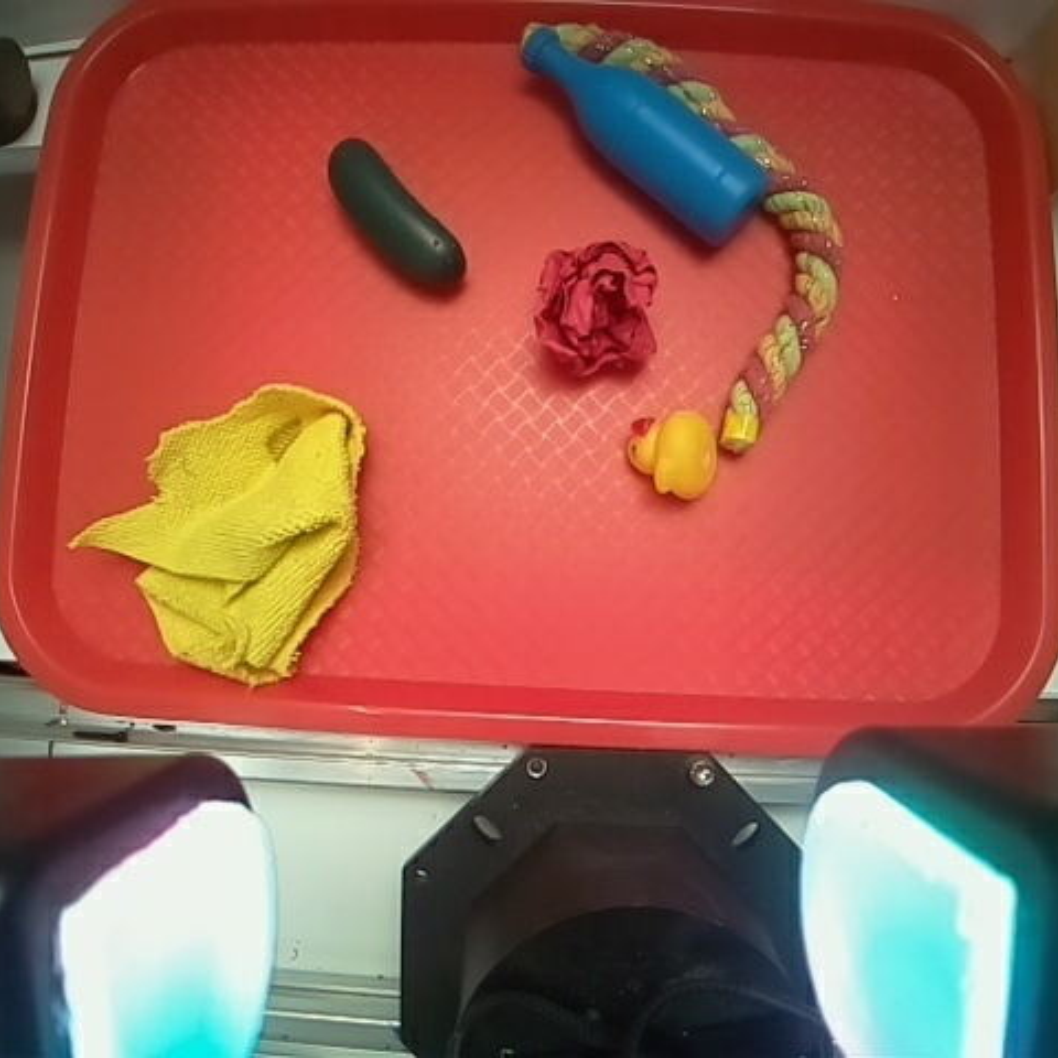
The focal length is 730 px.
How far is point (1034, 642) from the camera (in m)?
0.257
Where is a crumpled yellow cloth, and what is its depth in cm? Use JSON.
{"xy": [245, 530], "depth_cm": 25.7}
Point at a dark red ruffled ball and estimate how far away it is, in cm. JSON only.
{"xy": [594, 307], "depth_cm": 24.7}
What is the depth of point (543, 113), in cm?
29.1
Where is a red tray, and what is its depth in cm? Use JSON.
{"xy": [499, 618], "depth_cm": 27.9}
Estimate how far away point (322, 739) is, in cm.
27.7
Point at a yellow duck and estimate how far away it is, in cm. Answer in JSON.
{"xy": [675, 455], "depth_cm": 25.7}
